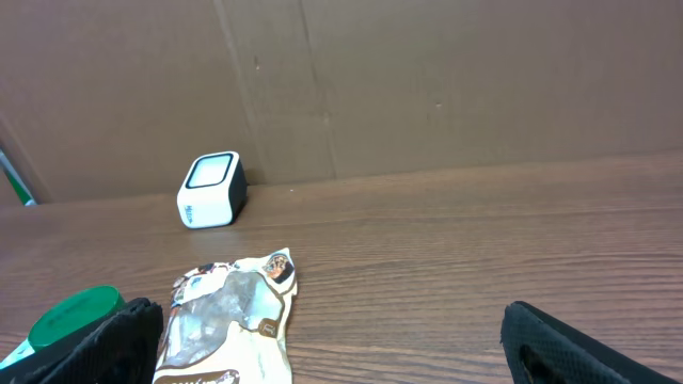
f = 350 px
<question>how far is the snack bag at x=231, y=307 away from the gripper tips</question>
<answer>11.1 inches.</answer>
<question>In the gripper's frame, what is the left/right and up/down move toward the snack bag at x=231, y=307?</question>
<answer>Left: 4.2 inches, then down: 6.9 inches.</answer>
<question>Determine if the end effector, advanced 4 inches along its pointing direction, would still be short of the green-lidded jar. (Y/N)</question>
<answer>Y.</answer>
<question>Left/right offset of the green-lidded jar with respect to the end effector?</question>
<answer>Left: 8.2 inches.</answer>
